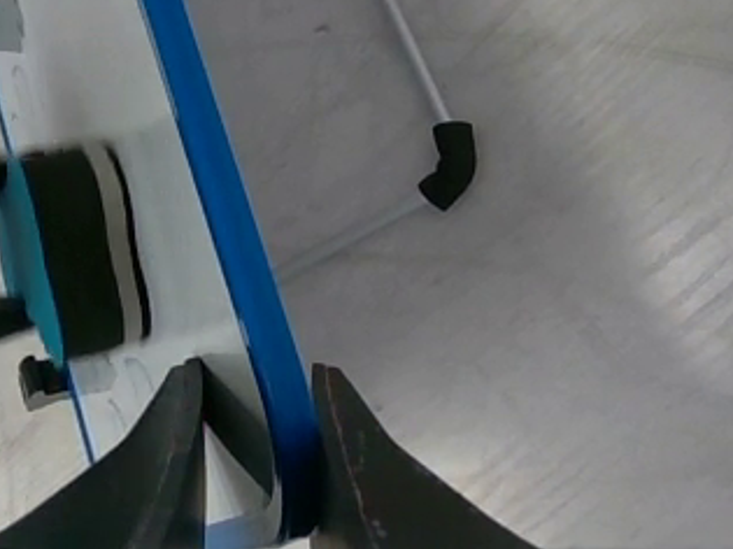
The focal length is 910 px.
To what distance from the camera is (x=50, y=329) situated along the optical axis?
0.16 m

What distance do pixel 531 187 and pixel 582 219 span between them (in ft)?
0.06

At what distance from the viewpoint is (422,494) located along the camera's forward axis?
92 mm

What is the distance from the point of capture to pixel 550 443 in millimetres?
253

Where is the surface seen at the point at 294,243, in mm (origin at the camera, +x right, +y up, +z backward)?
(-24, 10, -291)

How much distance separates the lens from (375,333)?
0.28 metres

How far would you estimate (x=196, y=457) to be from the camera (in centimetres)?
10.1

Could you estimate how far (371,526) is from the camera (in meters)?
0.08

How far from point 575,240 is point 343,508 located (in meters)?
0.17

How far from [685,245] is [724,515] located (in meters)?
0.07

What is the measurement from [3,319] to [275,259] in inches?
5.00

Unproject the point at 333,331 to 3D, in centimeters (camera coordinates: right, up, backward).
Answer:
(-1.1, -1.8, -28.4)

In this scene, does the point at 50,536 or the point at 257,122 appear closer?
the point at 50,536

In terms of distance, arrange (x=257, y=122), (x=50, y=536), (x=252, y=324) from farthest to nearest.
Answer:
(x=257, y=122)
(x=252, y=324)
(x=50, y=536)

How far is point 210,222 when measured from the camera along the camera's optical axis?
0.12 metres

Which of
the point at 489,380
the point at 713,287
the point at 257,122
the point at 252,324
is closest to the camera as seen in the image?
the point at 252,324

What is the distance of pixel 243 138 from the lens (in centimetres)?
30.1

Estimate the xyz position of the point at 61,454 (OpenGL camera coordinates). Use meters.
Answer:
(-0.115, -0.068, -0.333)

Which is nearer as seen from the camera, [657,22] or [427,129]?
[657,22]

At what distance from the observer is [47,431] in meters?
0.34

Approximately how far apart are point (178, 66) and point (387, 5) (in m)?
0.17

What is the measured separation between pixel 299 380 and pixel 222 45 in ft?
0.70
